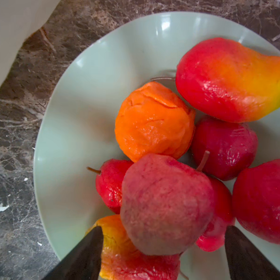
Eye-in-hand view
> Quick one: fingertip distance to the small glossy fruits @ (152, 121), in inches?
approx. 2.8 inches
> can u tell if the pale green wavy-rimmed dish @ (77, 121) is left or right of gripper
left
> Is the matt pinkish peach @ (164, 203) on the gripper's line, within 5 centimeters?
yes
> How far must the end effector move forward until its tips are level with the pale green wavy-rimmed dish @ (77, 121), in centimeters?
approx. 6.5 centimeters
